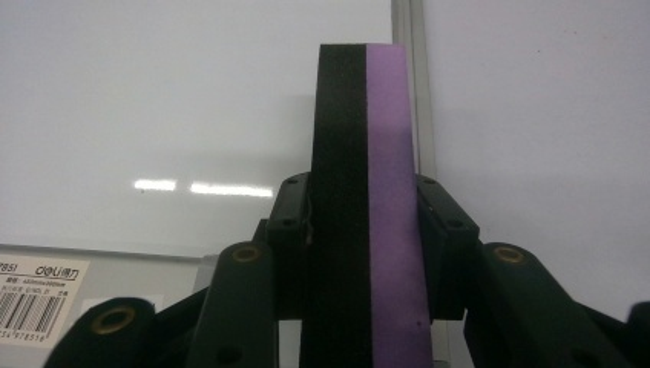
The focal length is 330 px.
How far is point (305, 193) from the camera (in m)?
0.09
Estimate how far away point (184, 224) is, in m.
0.14
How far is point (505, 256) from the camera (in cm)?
6.9
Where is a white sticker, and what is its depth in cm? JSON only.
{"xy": [37, 295], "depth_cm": 13.1}
